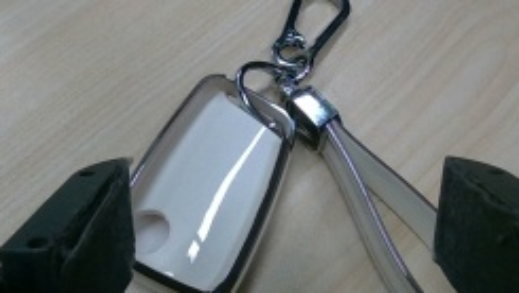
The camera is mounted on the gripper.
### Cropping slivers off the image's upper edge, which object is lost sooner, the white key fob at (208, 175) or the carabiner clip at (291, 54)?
The carabiner clip

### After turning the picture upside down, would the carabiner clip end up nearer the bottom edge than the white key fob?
Yes

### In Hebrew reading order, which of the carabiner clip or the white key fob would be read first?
The carabiner clip

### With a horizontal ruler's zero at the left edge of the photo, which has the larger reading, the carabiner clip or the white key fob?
The carabiner clip

